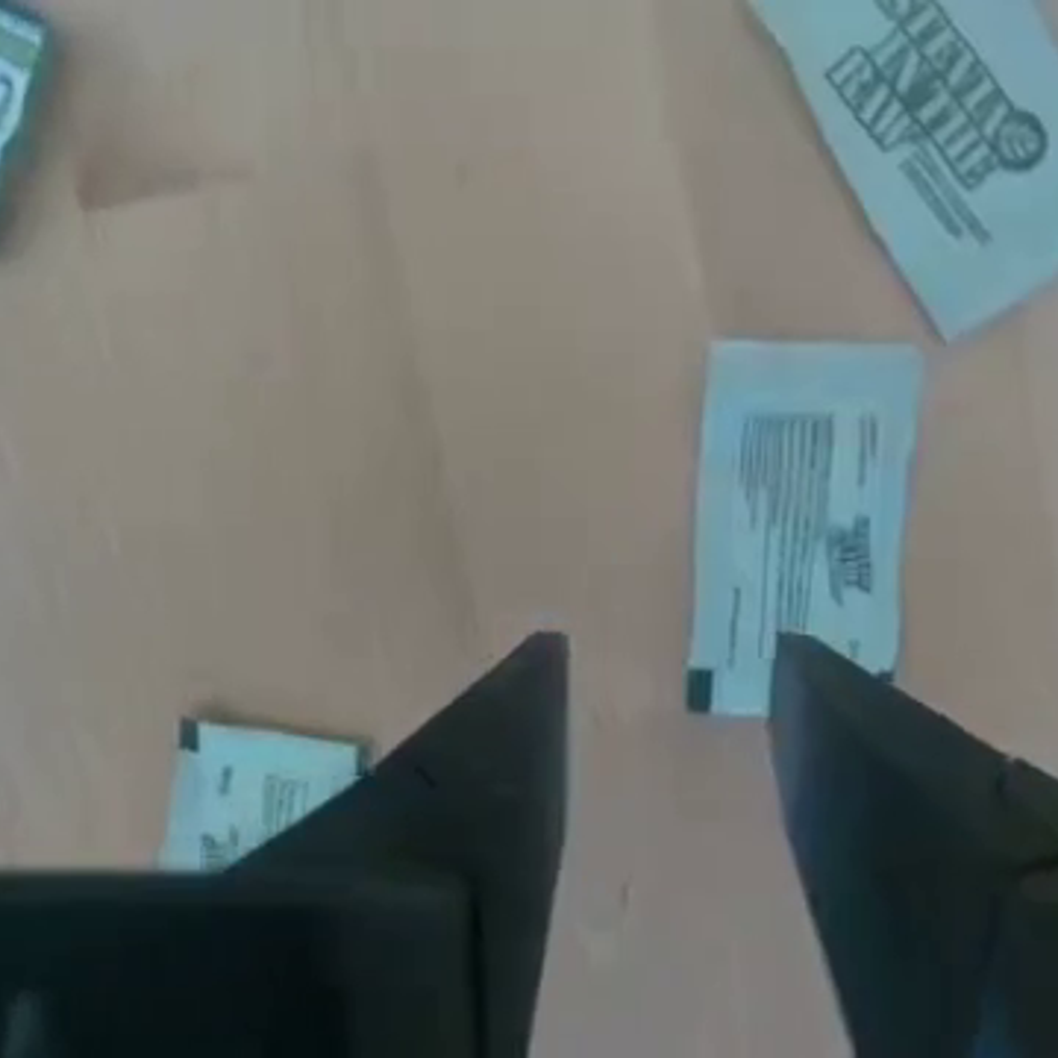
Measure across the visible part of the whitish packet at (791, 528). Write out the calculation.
True size ≈ 3.1 cm
Edge pixels: (696, 522), (904, 536)
Apparent size = √((904 − 696)² + (536 − 522)²) = 208 px
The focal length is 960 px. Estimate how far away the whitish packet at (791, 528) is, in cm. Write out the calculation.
Distance = focal length × true size ÷ apparent size = 960 × 3.1 ÷ 208 = 14.3 cm
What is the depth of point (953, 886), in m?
0.067
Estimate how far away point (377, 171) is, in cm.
14.1
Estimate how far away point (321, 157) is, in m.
0.142
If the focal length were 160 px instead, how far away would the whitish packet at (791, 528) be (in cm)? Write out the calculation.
Distance = focal length × true size ÷ apparent size = 160 × 3.1 ÷ 208 = 2.4 cm
